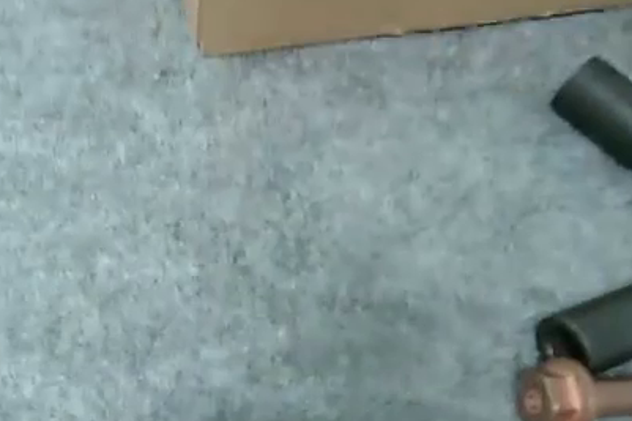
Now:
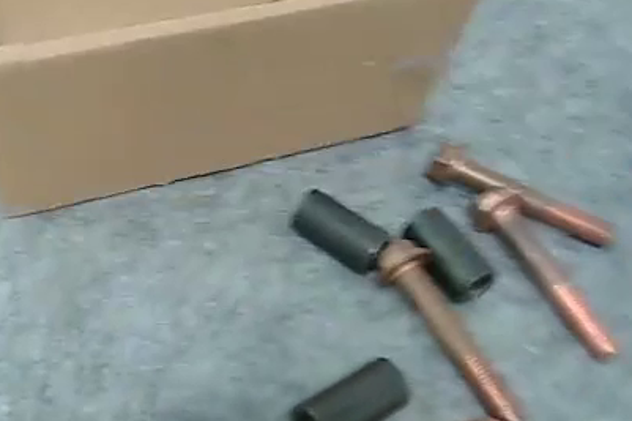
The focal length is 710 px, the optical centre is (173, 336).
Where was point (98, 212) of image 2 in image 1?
[313, 61]
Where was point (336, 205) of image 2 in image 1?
[622, 81]
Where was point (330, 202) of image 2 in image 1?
[613, 76]
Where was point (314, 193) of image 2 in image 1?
[592, 62]
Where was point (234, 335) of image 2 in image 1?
[468, 224]
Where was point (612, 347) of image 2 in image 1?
out of view
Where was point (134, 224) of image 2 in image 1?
[355, 80]
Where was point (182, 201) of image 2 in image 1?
[415, 58]
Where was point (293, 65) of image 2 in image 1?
out of view
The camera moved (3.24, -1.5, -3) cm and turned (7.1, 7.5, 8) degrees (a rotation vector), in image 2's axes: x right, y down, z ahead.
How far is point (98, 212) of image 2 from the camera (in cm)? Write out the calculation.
In image 1: (313, 61)
Lens distortion: small
Without the rotation = (313, 61) rotated by (-7.1, -7.5, -8) degrees = (184, 151)
Parallax in x = 184 - 98 = 86 px
Pixels from centre = 184 - 173 = 11 px
Depth = (focal length * move right - pixels from centre * move ahead) / parallax = (710 * 3.24 - 11 * (-3)) / 86 = (2300.4 - (-33)) / 86 = 2333.4 / 86 = 27.1 cm
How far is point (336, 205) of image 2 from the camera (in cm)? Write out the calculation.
In image 1: (622, 81)
Lens distortion: small
Without the rotation = (622, 81) rotated by (-7.1, -7.5, -8) degrees = (458, 142)
Parallax in x = 458 - 336 = 122 px
Pixels from centre = 458 - 173 = 285 px
Depth = (focal length * move right - pixels from centre * move ahead) / parallax = (710 * 3.24 - 285 * (-3)) / 122 = (2300.4 - (-855)) / 122 = 3155.4 / 122 = 25.9 cm
